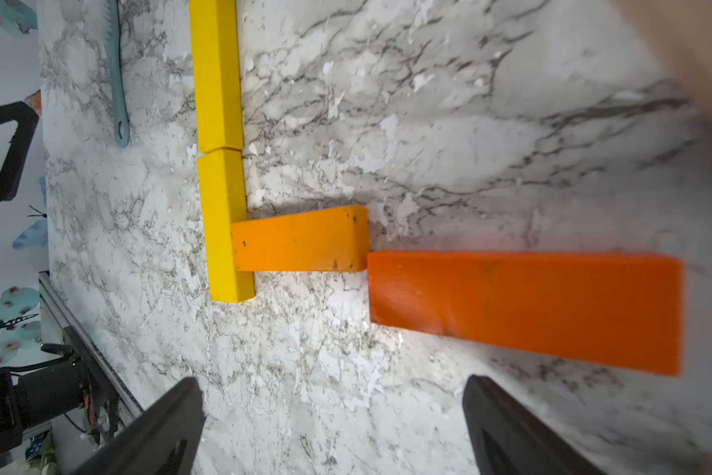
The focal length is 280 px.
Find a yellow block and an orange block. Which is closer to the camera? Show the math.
Yellow block: pixel (222, 190), depth ≈ 17.5 cm
Orange block: pixel (593, 307), depth ≈ 7.9 cm
Compare the depths: 7.9 < 17.5
Answer: orange block
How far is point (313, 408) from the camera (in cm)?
16.5
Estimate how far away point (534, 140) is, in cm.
9.6
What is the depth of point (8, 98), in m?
0.475
